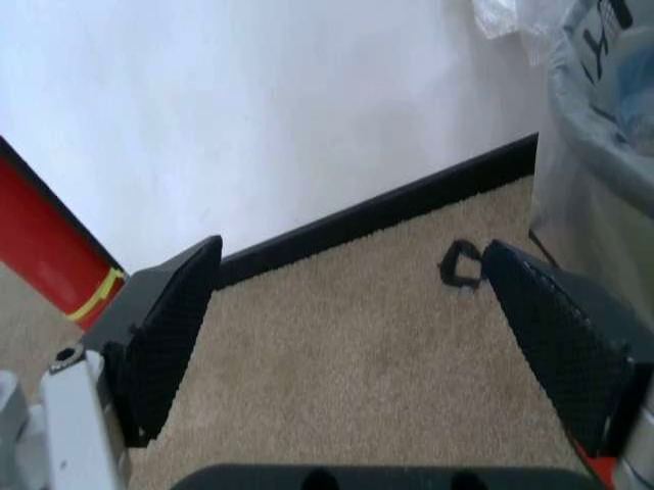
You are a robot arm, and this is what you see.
Tell me the distance between the point at (140,108) and the point at (167,95). Report lengths in centimetres.
I'd say 4.3 centimeters.
How far is the point at (504,382) from the point at (143,47)? Report lengths in centimetres.
Roughly 51.3 centimeters in a straight line.
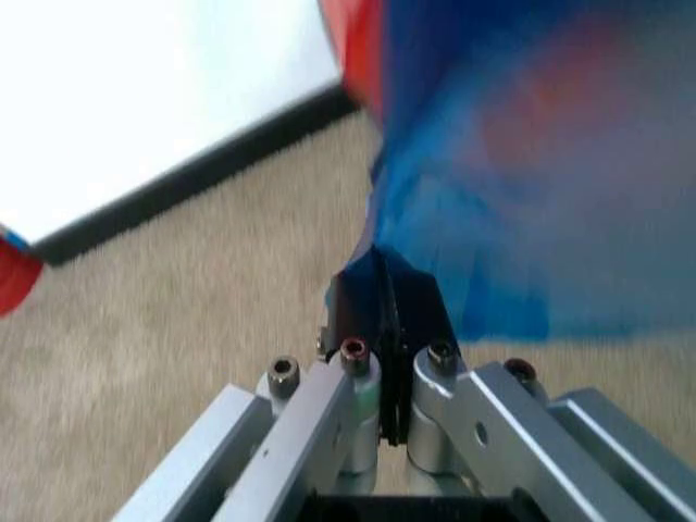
Tell me the distance between the point at (135,410) and the point at (83,251). Report lengths in centimetres.
I'd say 27.4 centimeters.
How far is the point at (265,126) from the point at (46,45)? Report lengths in centimetres.
Roughly 24.8 centimeters in a straight line.
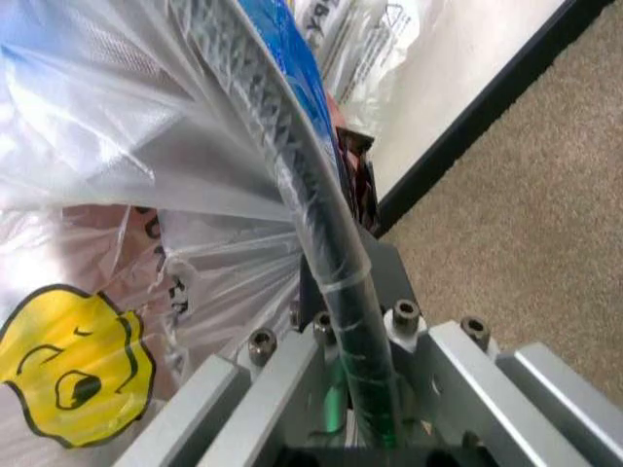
Tell me the distance between the point at (18,342) and the point at (561,321). Report lengths in centimetres.
I'd say 46.5 centimeters.
How far is the point at (363,403) from the point at (437,256)? Report lengths in centimetres.
Roughly 44.7 centimeters in a straight line.
